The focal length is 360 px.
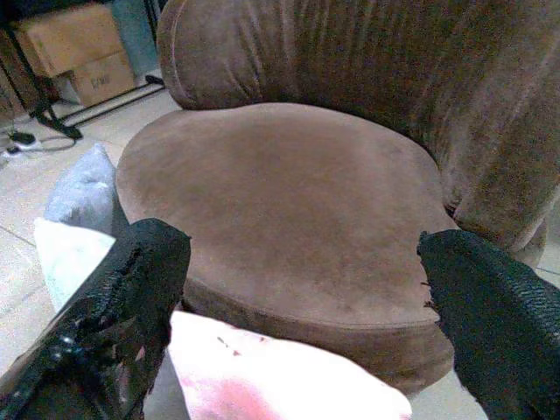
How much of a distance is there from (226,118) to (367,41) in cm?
31.8

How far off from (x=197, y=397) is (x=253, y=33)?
0.712m

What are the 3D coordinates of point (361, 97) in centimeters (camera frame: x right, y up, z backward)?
(16.9, 22.4, -73.7)

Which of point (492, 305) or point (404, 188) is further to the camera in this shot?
point (404, 188)

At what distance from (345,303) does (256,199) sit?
194 millimetres

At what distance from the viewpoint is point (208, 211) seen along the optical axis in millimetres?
511

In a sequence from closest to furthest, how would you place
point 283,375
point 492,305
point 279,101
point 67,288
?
point 492,305 < point 283,375 < point 67,288 < point 279,101

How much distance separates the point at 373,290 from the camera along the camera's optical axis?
16.14 inches

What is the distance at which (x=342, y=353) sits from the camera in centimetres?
41.8

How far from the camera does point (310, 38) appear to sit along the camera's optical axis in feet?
2.501

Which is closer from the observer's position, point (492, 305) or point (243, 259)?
point (492, 305)

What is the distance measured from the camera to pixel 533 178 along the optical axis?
38.7 cm

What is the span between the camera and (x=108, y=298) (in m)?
0.064

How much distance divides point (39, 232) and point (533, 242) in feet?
2.295

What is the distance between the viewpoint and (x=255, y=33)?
0.786m

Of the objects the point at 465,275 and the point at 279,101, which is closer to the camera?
the point at 465,275

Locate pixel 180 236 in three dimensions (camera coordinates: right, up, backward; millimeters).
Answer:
(-27, -8, -97)

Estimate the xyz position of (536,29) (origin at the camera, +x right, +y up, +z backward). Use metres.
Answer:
(0.292, 0.201, -0.407)

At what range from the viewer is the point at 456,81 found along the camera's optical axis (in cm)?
53.4

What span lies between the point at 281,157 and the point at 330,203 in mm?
135

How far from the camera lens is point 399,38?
0.644 meters

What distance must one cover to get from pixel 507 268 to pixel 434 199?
0.490m

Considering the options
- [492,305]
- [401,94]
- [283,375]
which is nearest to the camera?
[492,305]
